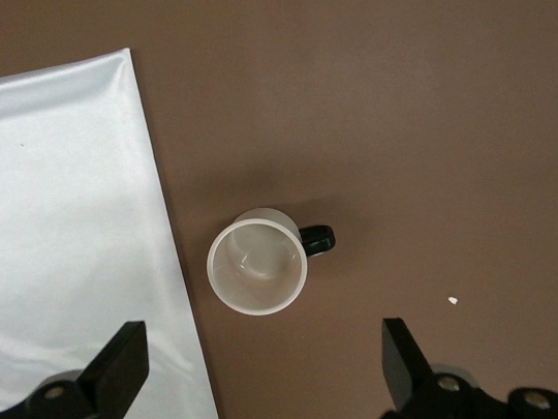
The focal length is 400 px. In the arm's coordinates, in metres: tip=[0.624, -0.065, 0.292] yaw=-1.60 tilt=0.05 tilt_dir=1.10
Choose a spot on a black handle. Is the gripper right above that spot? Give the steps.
Black handle: at (317, 239)
Going straight down, the gripper lands at: (291, 206)
Offset right in the image ≈ 0.029 m
Offset up in the image ≈ -0.022 m
Image right, in the arm's axes = (cos(yaw), sin(yaw)) = (cos(-1.60), sin(-1.60)) = (-0.029, -1.000)
Image up, in the arm's axes = (-sin(yaw), cos(yaw)) = (1.000, -0.029)
Move = offset right × image right + offset up × image up = 0.029 × (-0.029, -1.000) + (-0.022) × (1.000, -0.029) = (-0.023, -0.028) m
New position = tip + move = (0.624, -0.065) + (-0.023, -0.028) = (0.601, -0.093) m
Distance to move = √((-0.023)² + (-0.028)²) = 0.036 m
Lined up (within 0.02 m)? 0.036 ≥ 0.02, so no
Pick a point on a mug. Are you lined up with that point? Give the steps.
Mug: at (258, 256)
Going straight down, the gripper lands at: (291, 206)
Offset right in the image ≈ -0.038 m
Offset up in the image ≈ -0.057 m
Image right, in the arm's axes = (cos(yaw), sin(yaw)) = (cos(-1.60), sin(-1.60)) = (-0.029, -1.000)
Image up, in the arm's axes = (-sin(yaw), cos(yaw)) = (1.000, -0.029)
Move = offset right × image right + offset up × image up = -0.038 × (-0.029, -1.000) + (-0.057) × (1.000, -0.029) = (-0.056, 0.040) m
New position = tip + move = (0.624, -0.065) + (-0.056, 0.040) = (0.568, -0.025) m
Distance to move = √((-0.056)² + 0.040²) = 0.069 m
Lined up (within 0.02 m)? 0.069 ≥ 0.02, so no
